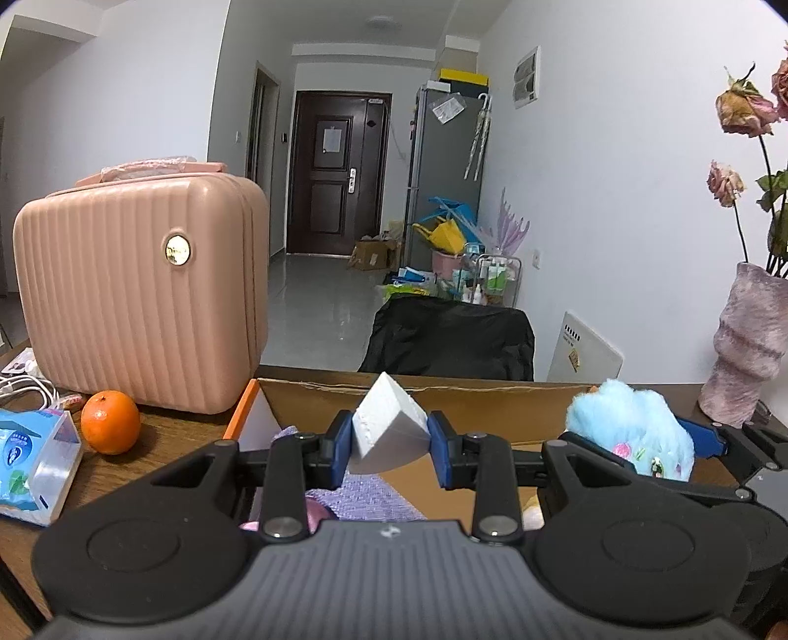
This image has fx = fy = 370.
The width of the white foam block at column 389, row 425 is 2.8 centimeters.
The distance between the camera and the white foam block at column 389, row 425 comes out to 12.4 centimeters.
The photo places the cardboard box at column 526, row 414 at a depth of 33.3 centimeters.
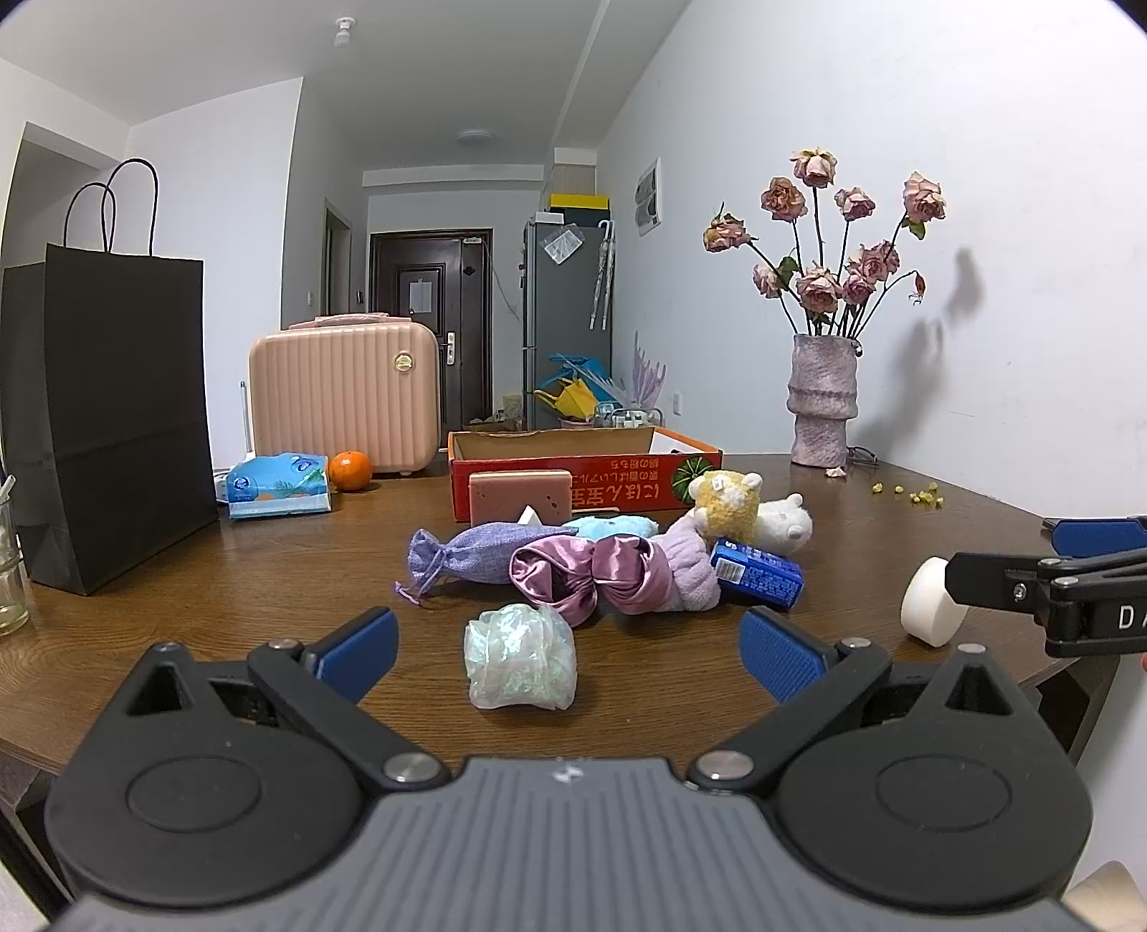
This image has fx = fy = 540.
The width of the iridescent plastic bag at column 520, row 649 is 5.6 centimeters.
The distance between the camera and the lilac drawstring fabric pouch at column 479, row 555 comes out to 38.8 centimeters.
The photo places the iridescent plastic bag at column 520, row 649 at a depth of 25.4 centimeters.
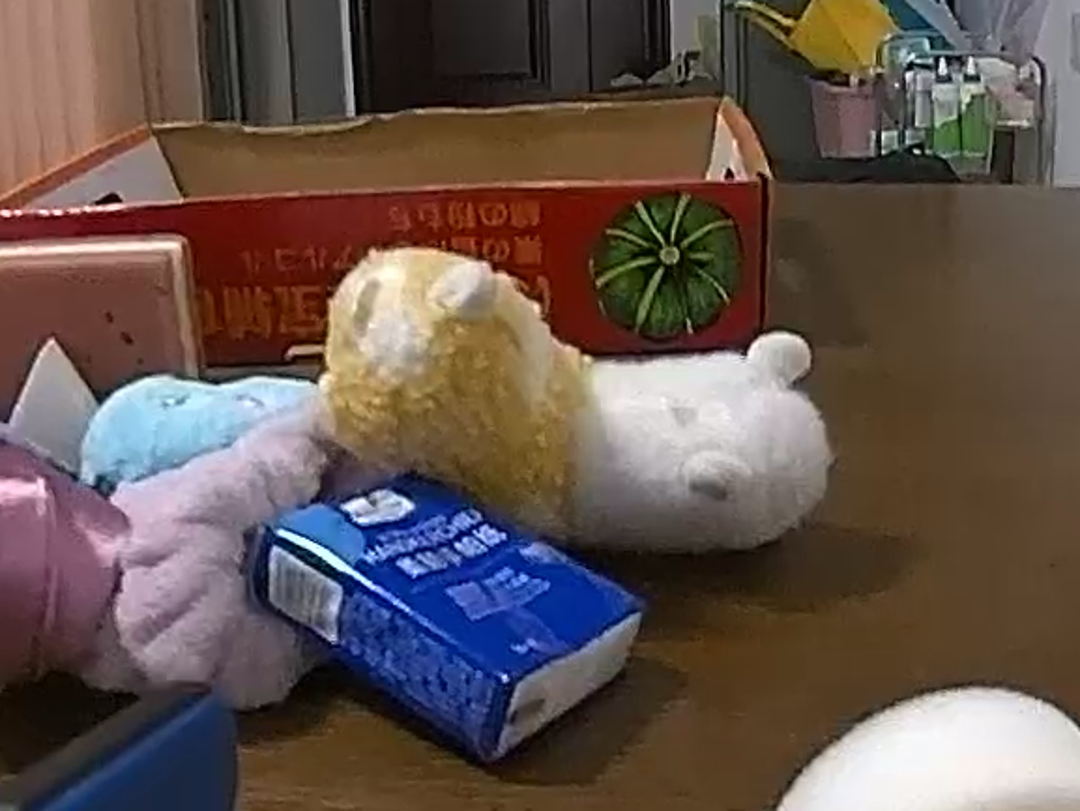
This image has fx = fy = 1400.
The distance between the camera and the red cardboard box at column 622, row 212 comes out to 52.4 centimeters.
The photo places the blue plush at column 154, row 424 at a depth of 37.7 centimeters.
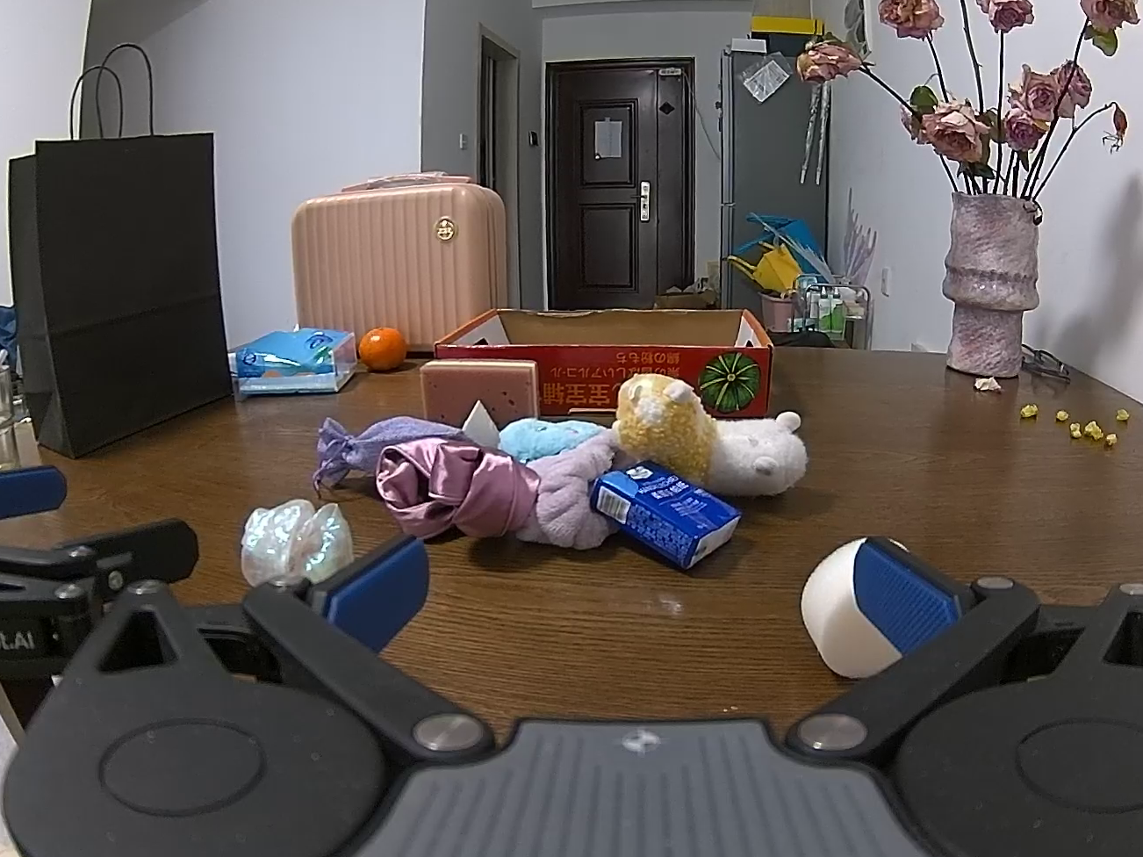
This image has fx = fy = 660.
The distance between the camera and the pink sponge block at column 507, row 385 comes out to 52.9 centimeters.
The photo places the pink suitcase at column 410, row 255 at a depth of 82.2 centimeters.
